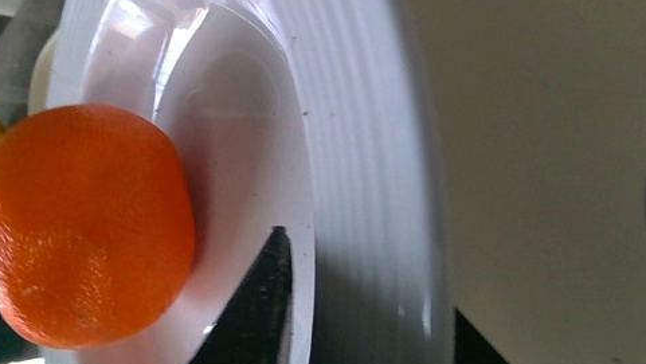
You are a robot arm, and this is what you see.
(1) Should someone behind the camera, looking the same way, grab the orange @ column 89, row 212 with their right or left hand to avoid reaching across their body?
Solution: Left
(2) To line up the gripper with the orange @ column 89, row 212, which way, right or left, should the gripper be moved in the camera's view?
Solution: Left
